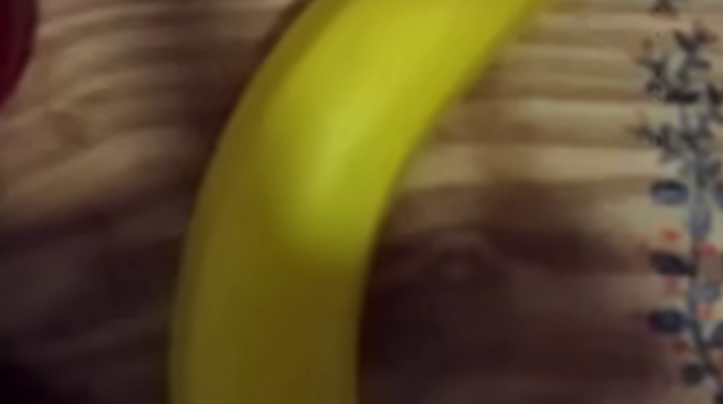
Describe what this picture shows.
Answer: A blurry close-up shows a curved yellow object that looks like a banana on a wood-grain surface, with a leafy printed pattern at the right edge and a bit of something dark red at the top left.
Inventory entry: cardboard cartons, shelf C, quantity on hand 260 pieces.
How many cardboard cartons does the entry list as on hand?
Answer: 260 pieces
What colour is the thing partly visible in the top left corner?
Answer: It is dark red.
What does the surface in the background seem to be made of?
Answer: It seems to be made of wood, with a visible grain.
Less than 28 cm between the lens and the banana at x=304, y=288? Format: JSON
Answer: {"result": true}
